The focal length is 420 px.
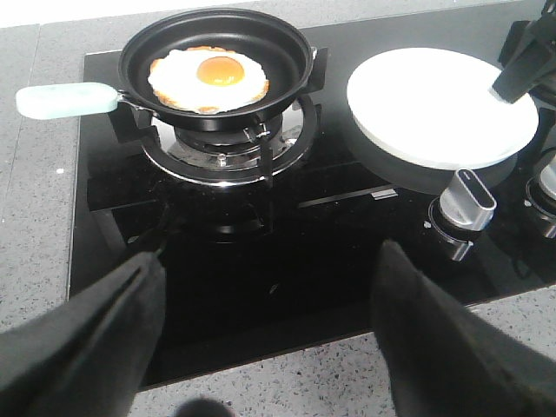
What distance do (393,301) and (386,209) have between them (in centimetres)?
27.3

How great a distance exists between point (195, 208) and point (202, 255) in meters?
0.049

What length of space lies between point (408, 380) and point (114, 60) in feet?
1.709

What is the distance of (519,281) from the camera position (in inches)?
12.65

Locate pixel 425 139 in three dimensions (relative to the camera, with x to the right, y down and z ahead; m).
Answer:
(0.143, -0.048, 0.417)

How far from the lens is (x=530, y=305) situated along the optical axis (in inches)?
12.19

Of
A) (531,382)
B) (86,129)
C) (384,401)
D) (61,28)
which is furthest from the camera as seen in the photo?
(61,28)

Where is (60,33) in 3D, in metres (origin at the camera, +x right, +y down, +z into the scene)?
(-0.288, -0.205, 0.566)

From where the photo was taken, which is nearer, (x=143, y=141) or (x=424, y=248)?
(x=424, y=248)

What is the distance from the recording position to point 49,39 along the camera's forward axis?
0.556 metres

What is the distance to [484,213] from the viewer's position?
1.057 ft

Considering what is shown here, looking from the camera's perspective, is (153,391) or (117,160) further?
(117,160)

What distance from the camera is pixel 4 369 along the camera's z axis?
6.1 centimetres

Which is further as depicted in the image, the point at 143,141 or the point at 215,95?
the point at 143,141

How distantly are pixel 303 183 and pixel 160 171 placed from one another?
0.434 feet

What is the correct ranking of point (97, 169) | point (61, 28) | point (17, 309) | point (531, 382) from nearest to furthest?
point (531, 382) < point (17, 309) < point (97, 169) < point (61, 28)

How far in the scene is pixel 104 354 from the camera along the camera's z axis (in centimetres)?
8.1

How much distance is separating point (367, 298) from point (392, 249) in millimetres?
219

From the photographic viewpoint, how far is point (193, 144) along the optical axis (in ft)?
1.299

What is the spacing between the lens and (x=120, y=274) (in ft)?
0.308

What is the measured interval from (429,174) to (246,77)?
0.188 meters

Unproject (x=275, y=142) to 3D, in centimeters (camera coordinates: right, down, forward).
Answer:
(-0.3, -4.4, 40.4)

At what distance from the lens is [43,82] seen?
0.494 metres
